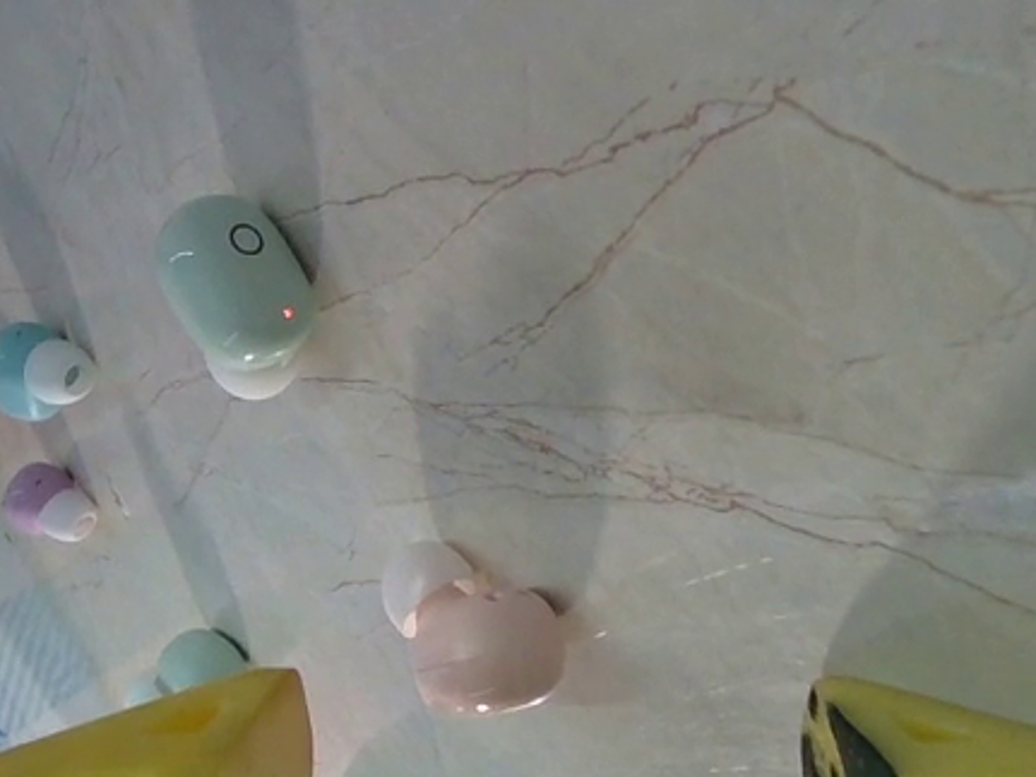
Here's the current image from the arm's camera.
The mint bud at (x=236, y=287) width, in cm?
1.6 cm
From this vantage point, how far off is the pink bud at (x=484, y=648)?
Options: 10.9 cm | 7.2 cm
10.9 cm
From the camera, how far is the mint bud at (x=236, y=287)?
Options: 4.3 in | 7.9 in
4.3 in
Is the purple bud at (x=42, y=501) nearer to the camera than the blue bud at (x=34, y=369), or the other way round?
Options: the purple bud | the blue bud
the blue bud
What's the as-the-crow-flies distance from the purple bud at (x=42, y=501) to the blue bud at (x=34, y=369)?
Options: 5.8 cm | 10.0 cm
5.8 cm
